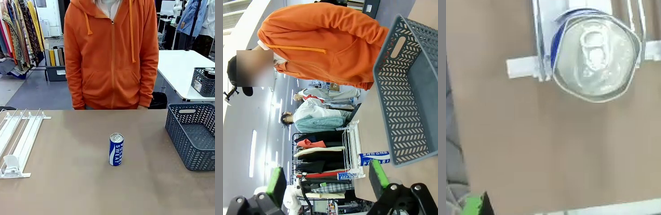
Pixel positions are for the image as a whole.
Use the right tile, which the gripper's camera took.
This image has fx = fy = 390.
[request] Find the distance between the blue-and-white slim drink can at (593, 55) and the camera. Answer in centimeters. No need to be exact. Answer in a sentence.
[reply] The distance from the camera to the blue-and-white slim drink can at (593, 55) is 22 centimetres.
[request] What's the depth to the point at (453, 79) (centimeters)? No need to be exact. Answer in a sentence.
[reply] The estimated depth of the point at (453, 79) from the camera is 36 centimetres.
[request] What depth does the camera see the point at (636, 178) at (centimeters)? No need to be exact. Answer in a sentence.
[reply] The point at (636, 178) lies at roughly 39 centimetres from the camera.
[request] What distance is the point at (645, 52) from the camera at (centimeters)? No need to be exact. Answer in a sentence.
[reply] In this image, the depth of the point at (645, 52) is roughly 35 centimetres.
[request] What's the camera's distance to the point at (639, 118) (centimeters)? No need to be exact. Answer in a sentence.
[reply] Seen from the camera, the point at (639, 118) lies at a depth of 37 centimetres.
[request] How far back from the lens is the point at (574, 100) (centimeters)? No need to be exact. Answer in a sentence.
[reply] The distance between the lens and the point at (574, 100) is 37 centimetres.
